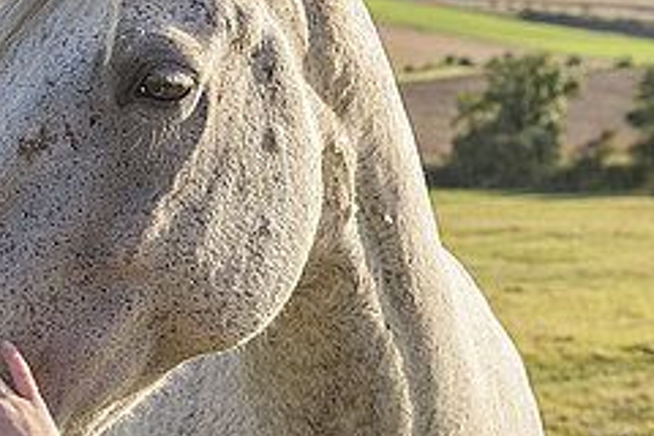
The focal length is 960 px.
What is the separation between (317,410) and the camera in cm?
196

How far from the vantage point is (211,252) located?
5.02ft

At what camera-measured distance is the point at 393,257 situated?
193 cm

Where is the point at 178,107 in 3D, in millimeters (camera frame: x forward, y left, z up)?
(1501, 236, 176)

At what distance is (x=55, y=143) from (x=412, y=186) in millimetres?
799

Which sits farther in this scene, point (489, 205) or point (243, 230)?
point (489, 205)

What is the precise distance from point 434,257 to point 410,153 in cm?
25

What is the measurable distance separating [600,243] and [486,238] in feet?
8.26

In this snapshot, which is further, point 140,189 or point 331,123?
point 331,123

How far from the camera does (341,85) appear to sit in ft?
5.82

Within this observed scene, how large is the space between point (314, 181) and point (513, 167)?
4466 centimetres

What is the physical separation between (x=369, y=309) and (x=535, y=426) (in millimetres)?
1183

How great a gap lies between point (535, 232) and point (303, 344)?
23.5m

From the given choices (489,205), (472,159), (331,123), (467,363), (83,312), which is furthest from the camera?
(472,159)

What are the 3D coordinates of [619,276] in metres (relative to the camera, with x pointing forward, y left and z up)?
(17.37, -4.93, -1.00)

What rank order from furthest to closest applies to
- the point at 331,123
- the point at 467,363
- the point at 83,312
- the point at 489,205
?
the point at 489,205
the point at 467,363
the point at 331,123
the point at 83,312

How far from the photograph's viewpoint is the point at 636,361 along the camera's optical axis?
35.1 ft

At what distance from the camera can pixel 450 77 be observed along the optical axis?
63388 mm

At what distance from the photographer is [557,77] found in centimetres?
5036

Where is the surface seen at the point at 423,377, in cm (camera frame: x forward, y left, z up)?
(206, -20, -33)

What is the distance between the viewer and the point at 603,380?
32.6ft

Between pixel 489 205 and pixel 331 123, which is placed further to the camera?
pixel 489 205

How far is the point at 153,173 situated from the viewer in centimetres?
149
